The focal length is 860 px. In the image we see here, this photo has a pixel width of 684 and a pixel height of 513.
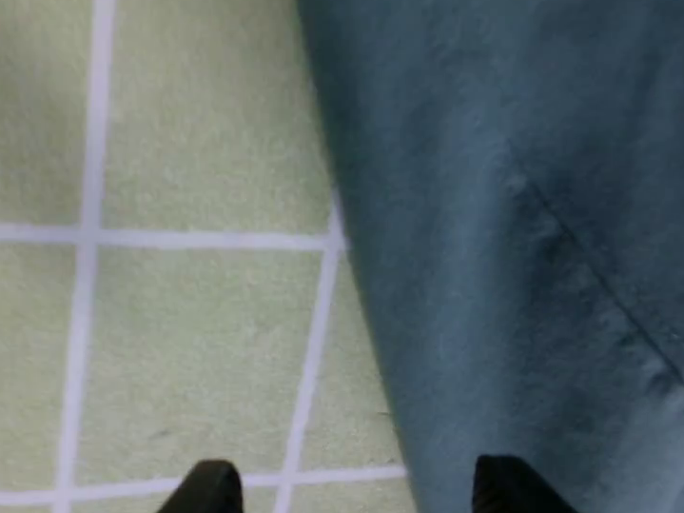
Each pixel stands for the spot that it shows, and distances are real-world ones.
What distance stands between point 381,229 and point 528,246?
0.095 ft

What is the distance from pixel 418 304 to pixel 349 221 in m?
0.021

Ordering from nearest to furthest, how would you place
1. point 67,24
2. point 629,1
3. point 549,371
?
point 67,24 → point 629,1 → point 549,371

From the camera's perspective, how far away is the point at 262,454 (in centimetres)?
16.0

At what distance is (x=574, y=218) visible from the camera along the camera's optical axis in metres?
0.158

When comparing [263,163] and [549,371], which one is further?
[549,371]

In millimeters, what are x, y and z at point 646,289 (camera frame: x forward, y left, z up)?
(168, -59, -7)

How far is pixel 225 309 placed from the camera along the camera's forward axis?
0.476ft

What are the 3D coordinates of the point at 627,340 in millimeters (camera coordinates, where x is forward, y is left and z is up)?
(170, -56, -16)

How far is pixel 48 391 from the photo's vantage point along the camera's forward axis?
5.53 inches

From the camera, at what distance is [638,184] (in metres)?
0.160

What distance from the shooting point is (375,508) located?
6.91 inches

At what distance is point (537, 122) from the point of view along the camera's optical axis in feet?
0.486

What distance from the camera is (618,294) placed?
166 mm

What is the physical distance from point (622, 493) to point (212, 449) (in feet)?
0.303

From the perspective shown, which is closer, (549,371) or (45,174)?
(45,174)

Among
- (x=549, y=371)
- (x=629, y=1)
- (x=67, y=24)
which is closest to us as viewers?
(x=67, y=24)

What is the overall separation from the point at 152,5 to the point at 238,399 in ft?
0.225

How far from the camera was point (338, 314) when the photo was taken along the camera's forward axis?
0.153 metres

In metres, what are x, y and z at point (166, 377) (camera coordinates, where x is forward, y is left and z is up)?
(0.147, 0.030, -0.021)

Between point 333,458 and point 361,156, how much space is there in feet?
0.202

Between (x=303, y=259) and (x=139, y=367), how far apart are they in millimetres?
33

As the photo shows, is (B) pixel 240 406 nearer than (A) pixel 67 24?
No
